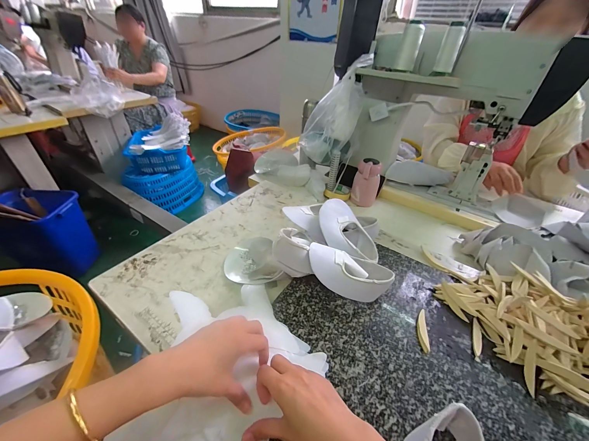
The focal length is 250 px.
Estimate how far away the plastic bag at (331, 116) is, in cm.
70.4
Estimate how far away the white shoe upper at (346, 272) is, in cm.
45.3
